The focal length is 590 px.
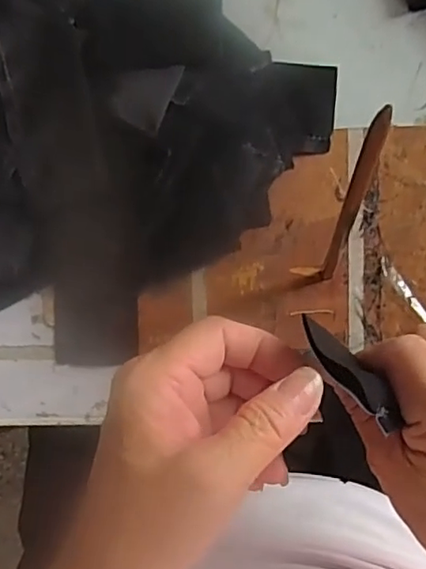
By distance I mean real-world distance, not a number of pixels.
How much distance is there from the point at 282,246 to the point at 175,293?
73 mm

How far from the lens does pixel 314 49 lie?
15.46 inches

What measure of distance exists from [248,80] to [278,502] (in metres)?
0.255

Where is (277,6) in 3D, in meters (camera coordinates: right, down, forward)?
(0.043, -0.172, 0.400)

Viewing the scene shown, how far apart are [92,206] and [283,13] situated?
0.172m

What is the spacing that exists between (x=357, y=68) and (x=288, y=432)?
0.915ft

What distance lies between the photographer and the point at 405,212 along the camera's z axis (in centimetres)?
36.6

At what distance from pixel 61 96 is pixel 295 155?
0.149m

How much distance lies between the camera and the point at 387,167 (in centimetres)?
37.0

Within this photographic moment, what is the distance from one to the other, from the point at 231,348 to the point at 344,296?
16.5cm

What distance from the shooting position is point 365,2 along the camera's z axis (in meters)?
0.394

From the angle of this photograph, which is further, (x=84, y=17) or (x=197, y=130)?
(x=84, y=17)

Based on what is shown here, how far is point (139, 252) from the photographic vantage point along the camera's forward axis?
0.369m

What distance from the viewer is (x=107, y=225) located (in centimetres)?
37.7

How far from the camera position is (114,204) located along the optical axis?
0.373 m

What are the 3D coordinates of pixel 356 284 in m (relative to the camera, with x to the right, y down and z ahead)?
(0.090, 0.001, 0.365)

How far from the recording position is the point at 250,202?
0.369 metres

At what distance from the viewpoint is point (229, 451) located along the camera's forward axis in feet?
0.582

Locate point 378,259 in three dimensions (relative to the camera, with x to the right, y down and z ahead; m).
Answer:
(0.103, -0.014, 0.364)
